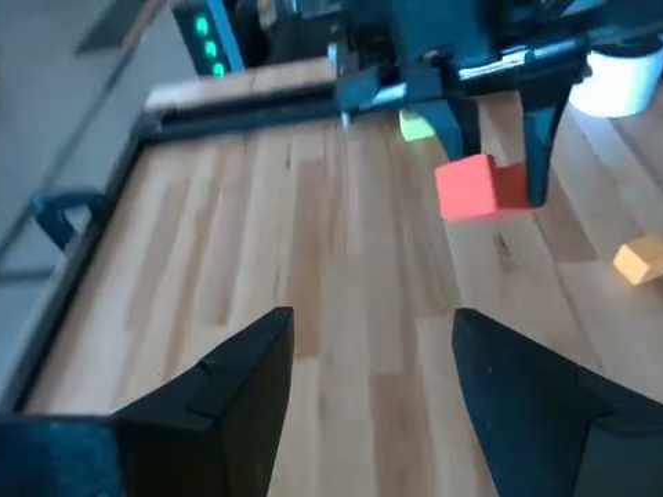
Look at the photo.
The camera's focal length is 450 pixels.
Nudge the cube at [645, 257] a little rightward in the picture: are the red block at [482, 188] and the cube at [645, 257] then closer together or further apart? further apart
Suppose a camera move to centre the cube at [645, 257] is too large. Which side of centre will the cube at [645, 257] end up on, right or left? left
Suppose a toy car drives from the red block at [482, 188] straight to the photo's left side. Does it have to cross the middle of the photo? yes
